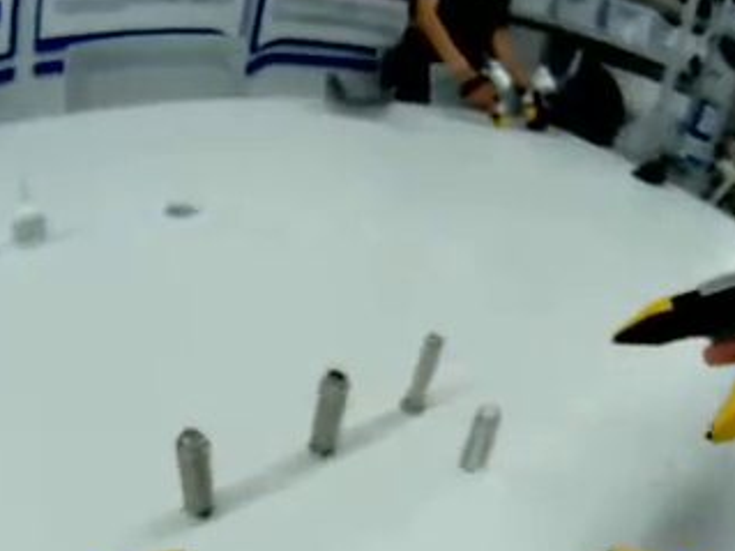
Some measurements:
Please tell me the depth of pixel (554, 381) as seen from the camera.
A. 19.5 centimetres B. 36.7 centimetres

B

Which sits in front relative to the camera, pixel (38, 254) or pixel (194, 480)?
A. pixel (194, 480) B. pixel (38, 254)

A

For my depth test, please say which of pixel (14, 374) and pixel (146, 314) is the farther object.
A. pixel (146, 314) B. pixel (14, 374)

A

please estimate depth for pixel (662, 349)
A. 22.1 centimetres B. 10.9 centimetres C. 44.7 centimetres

C

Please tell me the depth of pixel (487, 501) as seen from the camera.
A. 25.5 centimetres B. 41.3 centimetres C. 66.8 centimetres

A

